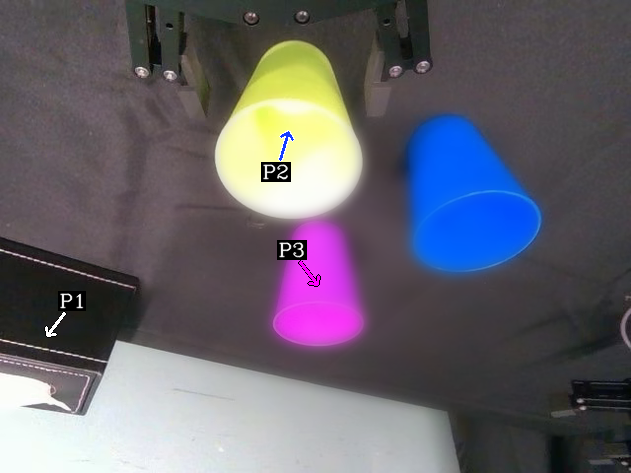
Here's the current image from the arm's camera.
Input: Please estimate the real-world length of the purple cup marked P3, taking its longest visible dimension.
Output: 94 millimetres
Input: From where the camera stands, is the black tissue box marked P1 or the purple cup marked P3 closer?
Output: the purple cup
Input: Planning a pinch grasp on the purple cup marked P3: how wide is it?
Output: 53 millimetres
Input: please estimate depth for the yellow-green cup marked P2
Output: 225 millimetres
